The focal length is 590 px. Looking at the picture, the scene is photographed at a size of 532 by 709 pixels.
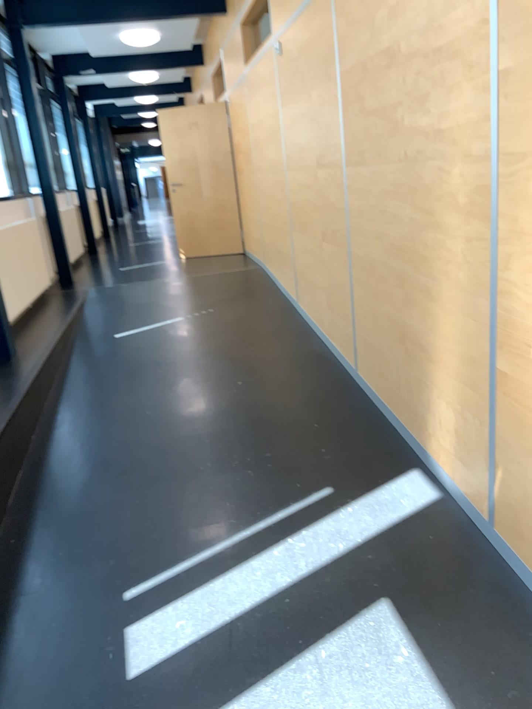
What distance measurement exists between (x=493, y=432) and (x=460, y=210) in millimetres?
829

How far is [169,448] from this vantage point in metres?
3.27

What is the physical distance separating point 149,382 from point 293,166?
6.41ft

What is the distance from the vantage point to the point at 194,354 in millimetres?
4574

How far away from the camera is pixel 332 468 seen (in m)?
2.95

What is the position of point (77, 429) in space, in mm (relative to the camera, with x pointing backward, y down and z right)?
(-3561, 495, -1122)

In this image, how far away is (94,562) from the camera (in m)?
2.45

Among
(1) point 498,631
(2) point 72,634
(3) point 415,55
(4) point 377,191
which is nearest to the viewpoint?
(1) point 498,631

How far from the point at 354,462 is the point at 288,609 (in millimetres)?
999

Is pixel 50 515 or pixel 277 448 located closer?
pixel 50 515

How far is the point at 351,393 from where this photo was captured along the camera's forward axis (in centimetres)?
373

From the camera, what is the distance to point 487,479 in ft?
7.48

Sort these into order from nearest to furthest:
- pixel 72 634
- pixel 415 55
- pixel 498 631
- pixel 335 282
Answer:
1. pixel 498 631
2. pixel 72 634
3. pixel 415 55
4. pixel 335 282

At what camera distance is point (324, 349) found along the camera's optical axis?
447cm

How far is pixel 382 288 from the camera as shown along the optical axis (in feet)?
10.3

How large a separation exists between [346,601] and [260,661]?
387mm

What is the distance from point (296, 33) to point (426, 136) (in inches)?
82.2

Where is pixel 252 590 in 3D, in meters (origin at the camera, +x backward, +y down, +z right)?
(-2.24, 0.92, -0.05)

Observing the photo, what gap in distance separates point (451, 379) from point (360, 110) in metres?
1.51

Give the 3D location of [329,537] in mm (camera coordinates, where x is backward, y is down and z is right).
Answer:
(-2482, 796, 271)

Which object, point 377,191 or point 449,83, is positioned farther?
point 377,191

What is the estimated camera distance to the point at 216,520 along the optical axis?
2.65 metres

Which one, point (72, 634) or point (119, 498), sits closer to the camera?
point (72, 634)
